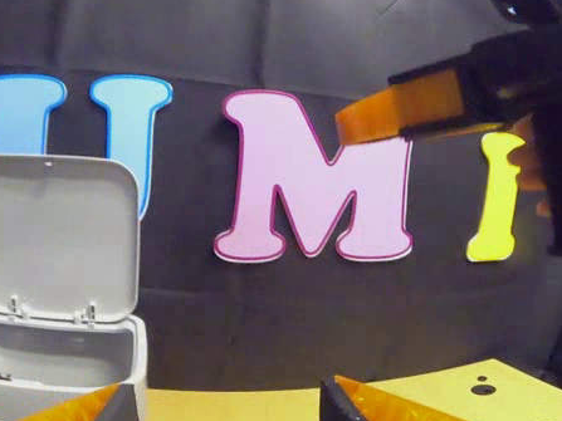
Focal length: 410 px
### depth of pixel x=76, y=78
Maybe 54.1 centimetres.

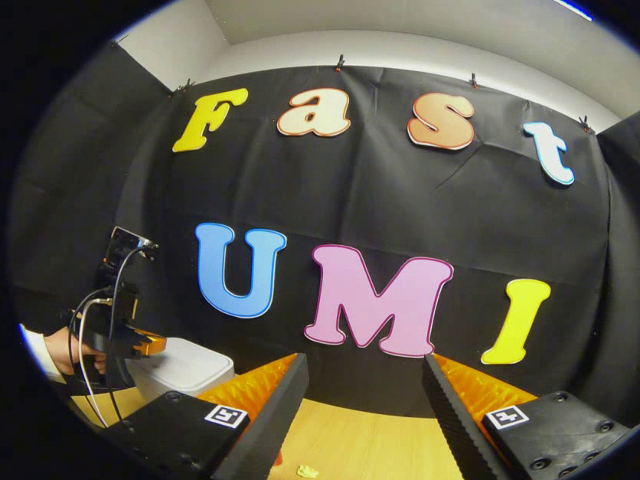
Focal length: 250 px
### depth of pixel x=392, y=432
Maybe 55.8 centimetres.

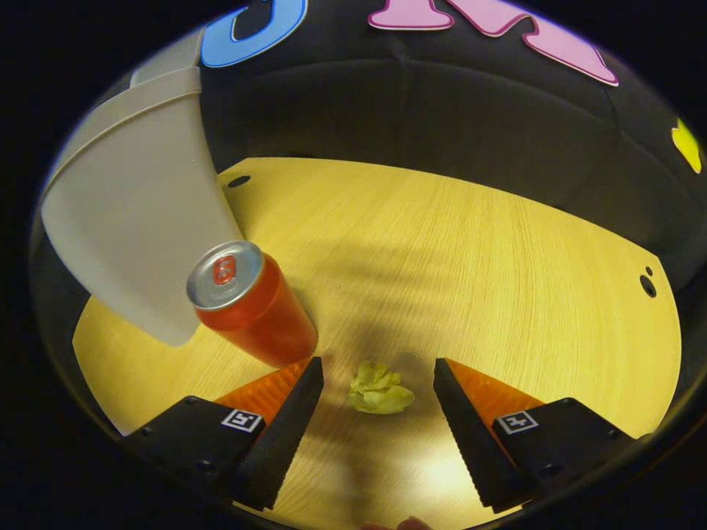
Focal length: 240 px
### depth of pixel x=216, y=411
Maybe 6.5 centimetres.

